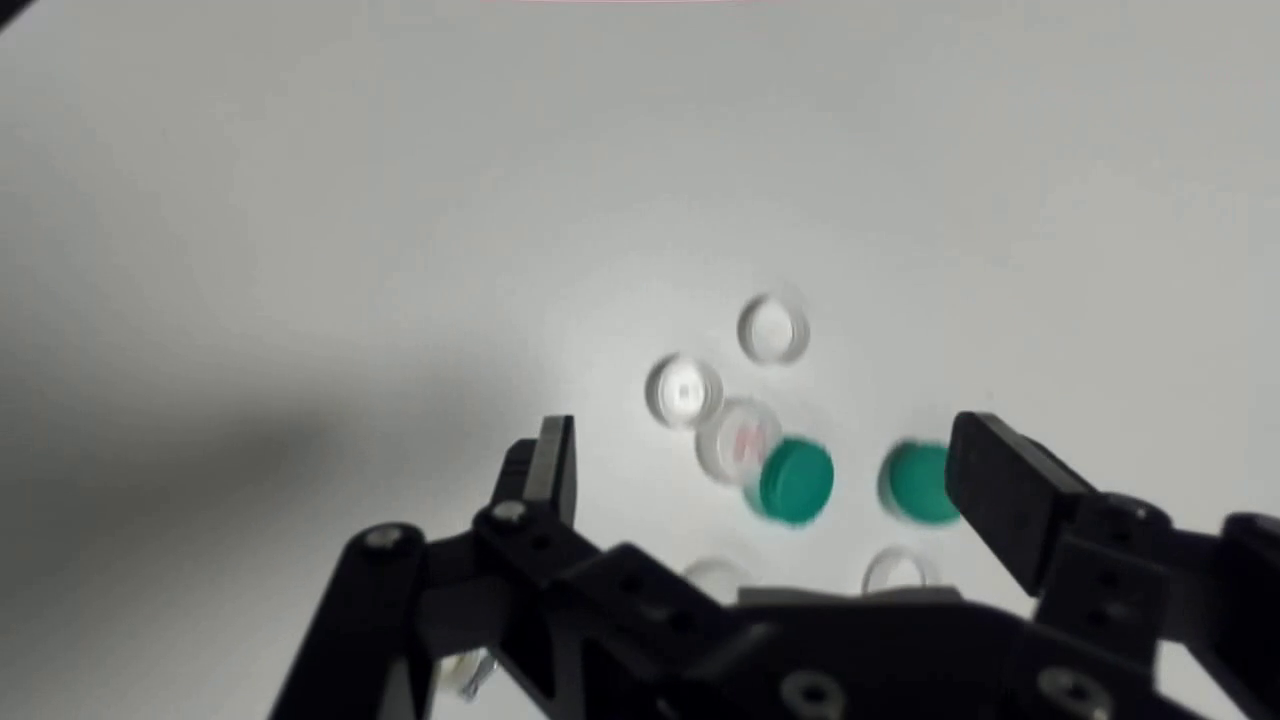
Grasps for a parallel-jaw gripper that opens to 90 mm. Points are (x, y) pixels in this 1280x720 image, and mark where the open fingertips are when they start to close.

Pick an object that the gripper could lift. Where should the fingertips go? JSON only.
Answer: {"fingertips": [[710, 392], [820, 525]]}

